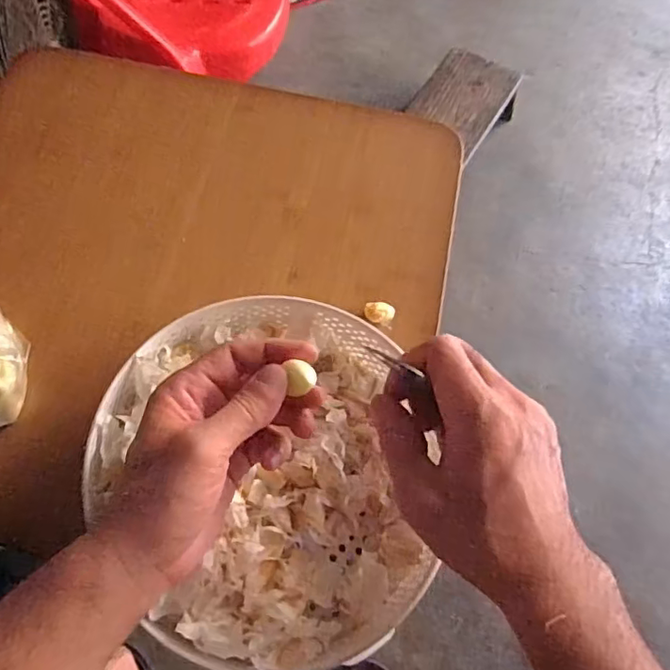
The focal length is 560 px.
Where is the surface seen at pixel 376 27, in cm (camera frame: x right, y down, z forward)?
(8.9, -72.9, 134.9)

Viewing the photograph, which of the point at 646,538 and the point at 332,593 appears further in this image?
the point at 646,538

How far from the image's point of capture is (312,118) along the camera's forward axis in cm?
56.4

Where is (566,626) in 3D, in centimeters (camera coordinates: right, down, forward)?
(9.8, 12.6, 25.5)

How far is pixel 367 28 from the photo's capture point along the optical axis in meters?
1.345

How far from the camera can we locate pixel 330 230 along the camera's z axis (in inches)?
19.72

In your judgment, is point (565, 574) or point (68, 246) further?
point (68, 246)

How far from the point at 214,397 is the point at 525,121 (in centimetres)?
117.1

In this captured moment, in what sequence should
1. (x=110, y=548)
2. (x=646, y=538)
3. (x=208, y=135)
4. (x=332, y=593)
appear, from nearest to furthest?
(x=110, y=548)
(x=332, y=593)
(x=208, y=135)
(x=646, y=538)

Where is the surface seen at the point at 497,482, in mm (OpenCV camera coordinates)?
(70, 66, 259)

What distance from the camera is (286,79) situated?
125.9 centimetres

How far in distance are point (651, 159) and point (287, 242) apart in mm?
1055

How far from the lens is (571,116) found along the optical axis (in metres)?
1.288

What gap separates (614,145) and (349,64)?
0.594 meters

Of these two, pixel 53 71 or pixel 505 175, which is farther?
pixel 505 175

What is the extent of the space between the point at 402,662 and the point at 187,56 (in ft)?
3.043

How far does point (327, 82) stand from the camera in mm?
1272

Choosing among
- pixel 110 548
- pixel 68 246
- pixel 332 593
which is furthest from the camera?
pixel 68 246

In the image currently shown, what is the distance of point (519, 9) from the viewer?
1423 mm

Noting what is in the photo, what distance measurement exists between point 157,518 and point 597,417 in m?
0.864

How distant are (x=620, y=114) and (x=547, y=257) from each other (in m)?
0.462

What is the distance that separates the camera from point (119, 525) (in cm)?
25.3

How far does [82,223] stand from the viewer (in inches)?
18.91
